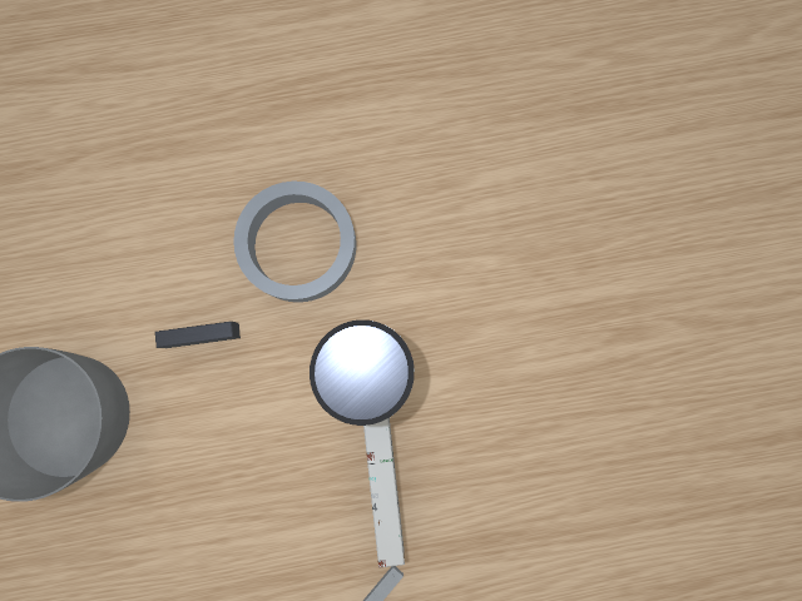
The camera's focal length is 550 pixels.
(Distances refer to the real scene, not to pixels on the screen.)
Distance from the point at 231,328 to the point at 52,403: 6.5 in
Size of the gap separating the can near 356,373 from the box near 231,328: 3.2 in
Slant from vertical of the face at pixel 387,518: 90 degrees
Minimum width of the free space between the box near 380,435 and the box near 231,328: 4.9 in
